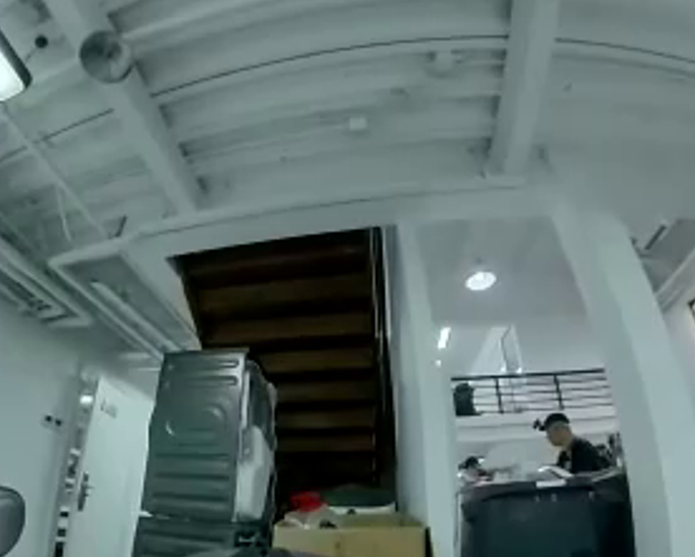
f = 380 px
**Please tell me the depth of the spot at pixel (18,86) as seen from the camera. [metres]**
The spot at pixel (18,86) sits about 1.064 m away.

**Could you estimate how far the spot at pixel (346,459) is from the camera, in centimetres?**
It's about 290.3 cm away.

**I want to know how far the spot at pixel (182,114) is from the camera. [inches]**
Close to 65.9 in.

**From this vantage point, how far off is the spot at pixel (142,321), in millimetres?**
The spot at pixel (142,321) sits about 2561 mm away.

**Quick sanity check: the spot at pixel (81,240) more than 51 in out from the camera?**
Yes.

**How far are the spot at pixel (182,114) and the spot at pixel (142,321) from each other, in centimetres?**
It comes to 159.3 cm.

